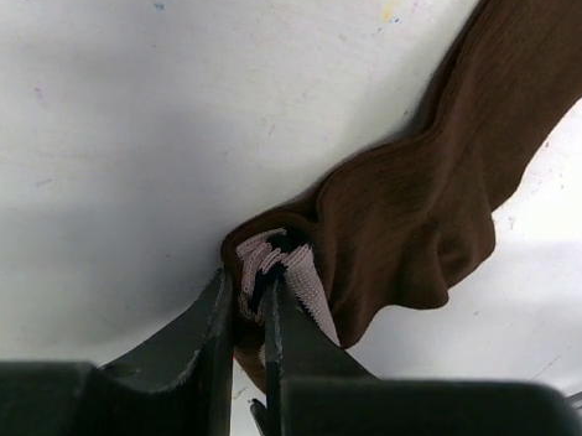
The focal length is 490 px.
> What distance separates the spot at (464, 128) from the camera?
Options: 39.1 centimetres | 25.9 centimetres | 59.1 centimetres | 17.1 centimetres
17.1 centimetres
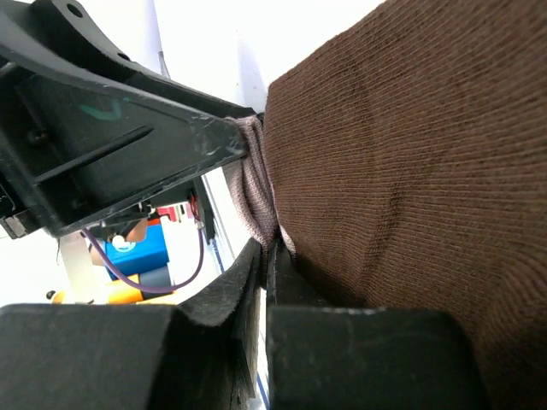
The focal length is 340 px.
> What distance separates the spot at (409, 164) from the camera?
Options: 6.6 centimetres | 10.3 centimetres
6.6 centimetres
